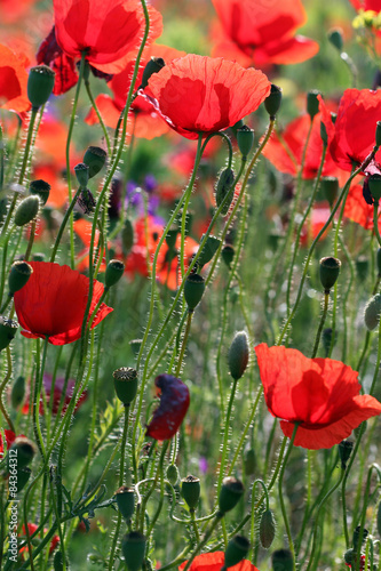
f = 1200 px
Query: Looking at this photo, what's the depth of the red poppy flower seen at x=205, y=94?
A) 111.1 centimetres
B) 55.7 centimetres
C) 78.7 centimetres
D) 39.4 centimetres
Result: B)
